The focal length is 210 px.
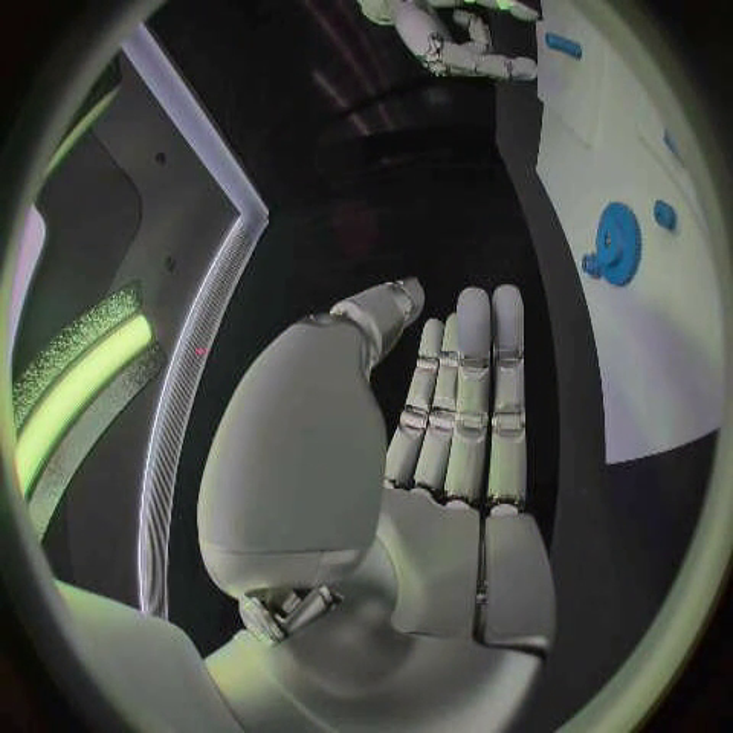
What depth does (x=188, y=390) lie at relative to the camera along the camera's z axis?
1.001 meters

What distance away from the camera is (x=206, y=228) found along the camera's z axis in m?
1.052

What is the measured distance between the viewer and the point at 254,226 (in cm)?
129.8

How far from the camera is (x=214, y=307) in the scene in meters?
1.127

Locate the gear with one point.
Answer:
(617, 246)

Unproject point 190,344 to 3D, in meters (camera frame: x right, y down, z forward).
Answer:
(-1.131, -0.107, 1.012)

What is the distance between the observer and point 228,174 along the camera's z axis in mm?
1070

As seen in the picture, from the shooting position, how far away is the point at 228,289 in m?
1.193

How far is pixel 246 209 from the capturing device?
1238mm

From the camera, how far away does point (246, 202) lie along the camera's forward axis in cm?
122.4

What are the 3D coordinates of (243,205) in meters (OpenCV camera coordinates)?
(-0.951, -0.973, 1.215)
